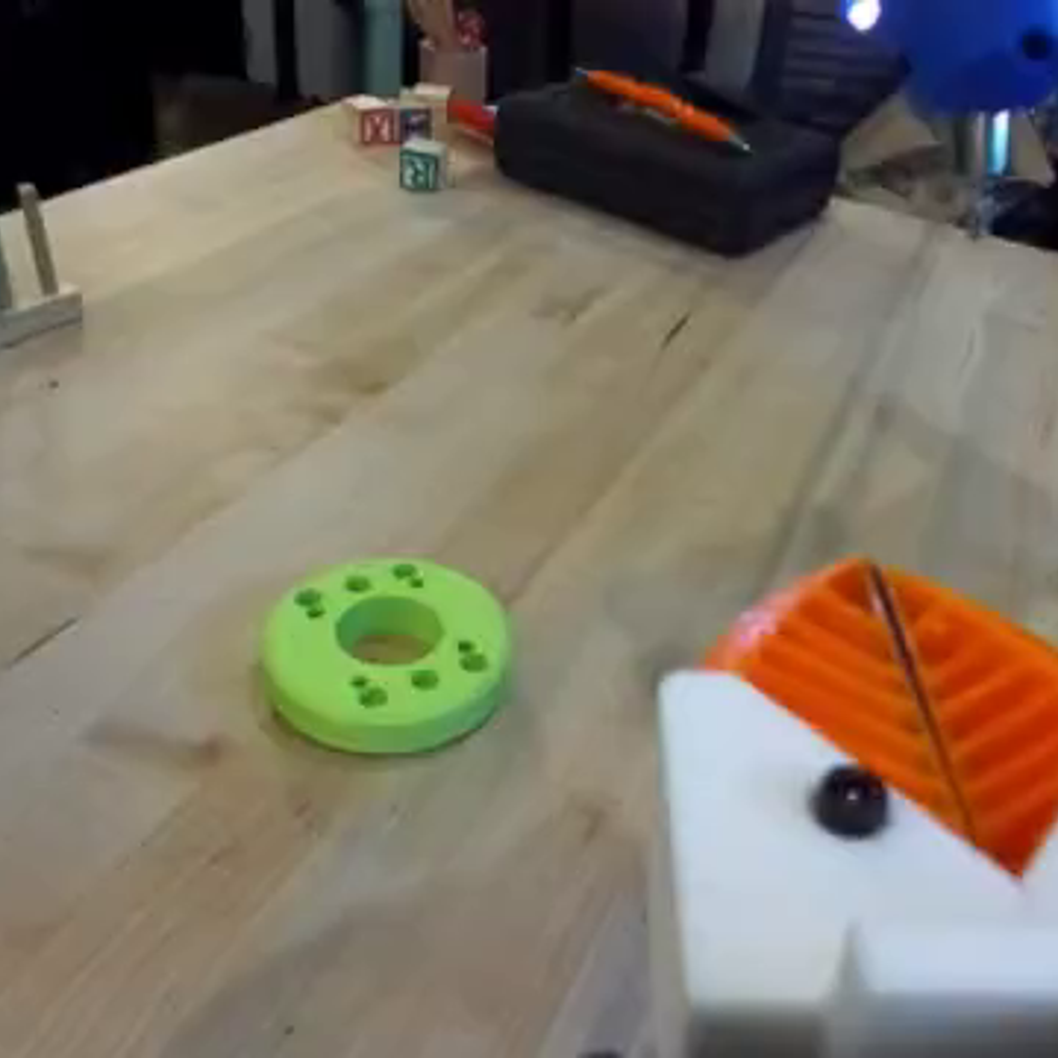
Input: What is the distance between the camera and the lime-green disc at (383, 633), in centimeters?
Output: The depth is 40.7cm.
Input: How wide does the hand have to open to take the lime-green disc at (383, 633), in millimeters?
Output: Close to 84mm.
